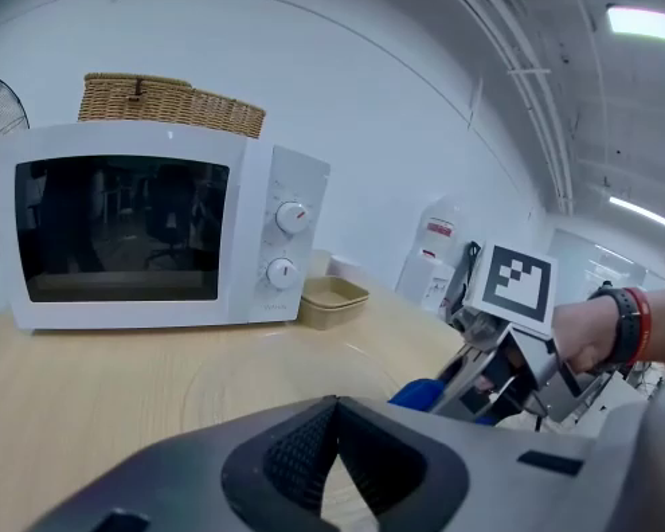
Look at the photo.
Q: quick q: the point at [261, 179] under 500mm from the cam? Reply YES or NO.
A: YES
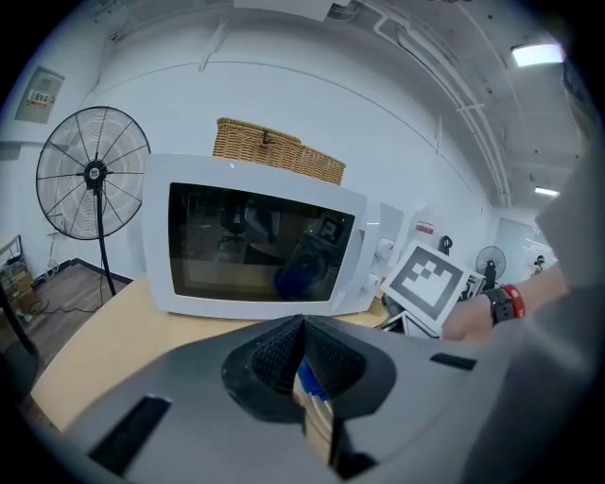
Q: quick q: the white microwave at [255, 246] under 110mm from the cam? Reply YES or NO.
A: NO
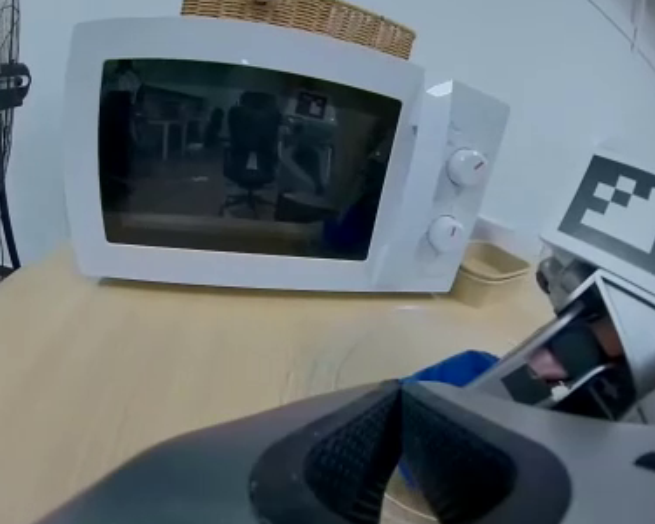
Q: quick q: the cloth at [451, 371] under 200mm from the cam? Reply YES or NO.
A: YES
